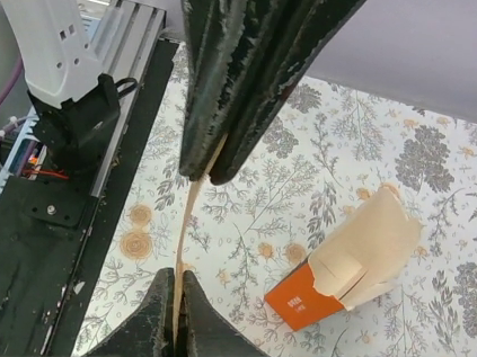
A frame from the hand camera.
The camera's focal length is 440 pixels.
> What is the depth value of the orange box at [350, 269]? Measure in inches.
Approx. 21.8 in.
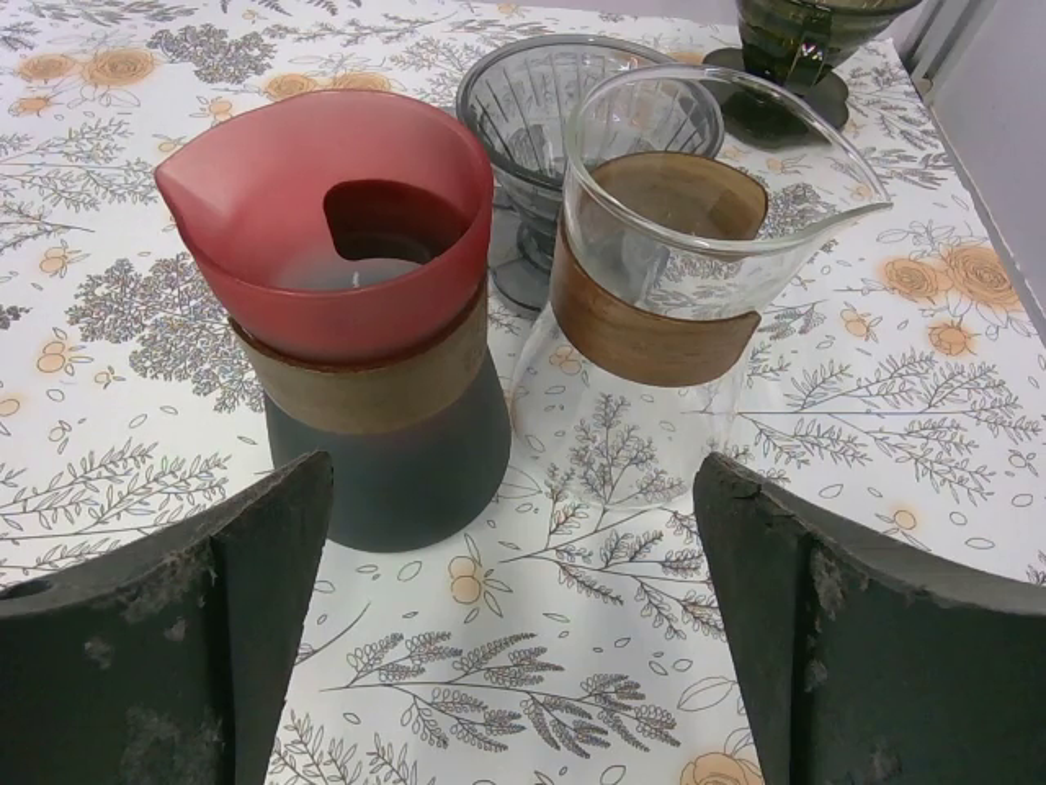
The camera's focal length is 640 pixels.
> What is the depth value of the red-rimmed cup at [245, 188]? Measure in inches.
Approx. 6.6 in.
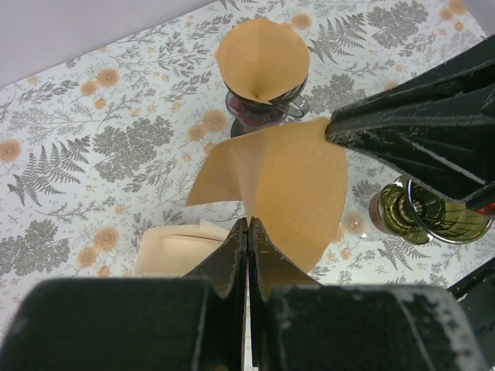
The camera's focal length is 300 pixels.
> What is the depth value of the brown paper coffee filter at [261, 56]? Measure in inches.
Approx. 15.5 in.
